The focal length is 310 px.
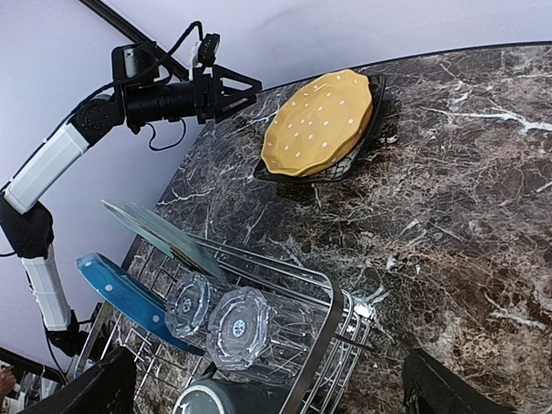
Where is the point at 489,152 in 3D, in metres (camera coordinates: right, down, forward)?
(0.218, -0.056, 0.266)

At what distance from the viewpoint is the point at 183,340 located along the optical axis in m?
0.27

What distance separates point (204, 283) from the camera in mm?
276

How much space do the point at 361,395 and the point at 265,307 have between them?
127 millimetres

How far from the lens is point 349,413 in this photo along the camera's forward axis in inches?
9.05

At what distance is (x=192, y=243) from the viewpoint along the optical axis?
325 millimetres

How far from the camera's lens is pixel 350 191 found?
37.5 cm

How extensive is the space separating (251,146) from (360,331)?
1.448 ft

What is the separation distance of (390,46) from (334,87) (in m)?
0.13

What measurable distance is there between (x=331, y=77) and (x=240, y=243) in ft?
0.97

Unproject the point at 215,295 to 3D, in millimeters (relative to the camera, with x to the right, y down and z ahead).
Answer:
(-53, 79, 267)

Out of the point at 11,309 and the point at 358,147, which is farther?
the point at 11,309

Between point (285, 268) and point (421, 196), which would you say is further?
point (285, 268)

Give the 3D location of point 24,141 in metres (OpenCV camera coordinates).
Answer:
(-0.659, -0.175, 0.623)

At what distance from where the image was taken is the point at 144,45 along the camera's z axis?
38.1 cm

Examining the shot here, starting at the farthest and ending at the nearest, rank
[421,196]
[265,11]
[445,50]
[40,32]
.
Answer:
[40,32], [265,11], [445,50], [421,196]

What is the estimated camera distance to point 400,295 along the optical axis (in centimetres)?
26.3

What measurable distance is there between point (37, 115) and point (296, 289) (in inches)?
31.14

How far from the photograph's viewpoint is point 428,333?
22.7cm

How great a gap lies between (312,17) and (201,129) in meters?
0.55

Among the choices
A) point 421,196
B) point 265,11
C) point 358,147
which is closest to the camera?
point 421,196

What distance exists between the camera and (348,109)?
0.41 m

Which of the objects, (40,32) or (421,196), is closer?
(421,196)
